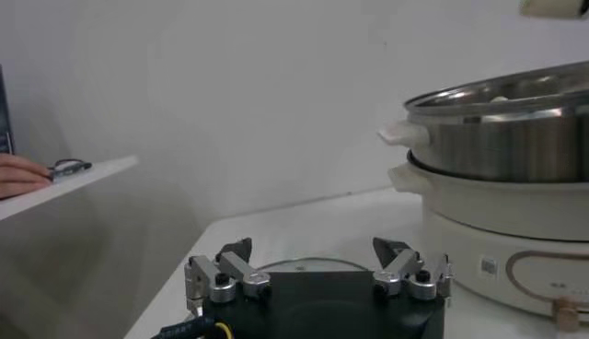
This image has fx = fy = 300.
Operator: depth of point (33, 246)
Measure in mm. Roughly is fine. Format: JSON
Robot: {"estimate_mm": 835}
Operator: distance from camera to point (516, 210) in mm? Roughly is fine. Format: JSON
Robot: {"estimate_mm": 270}
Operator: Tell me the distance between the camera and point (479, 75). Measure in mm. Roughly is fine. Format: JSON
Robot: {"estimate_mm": 649}
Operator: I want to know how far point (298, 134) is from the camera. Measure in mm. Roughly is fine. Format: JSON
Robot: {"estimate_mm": 712}
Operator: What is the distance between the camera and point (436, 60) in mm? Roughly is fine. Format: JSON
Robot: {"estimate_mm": 649}
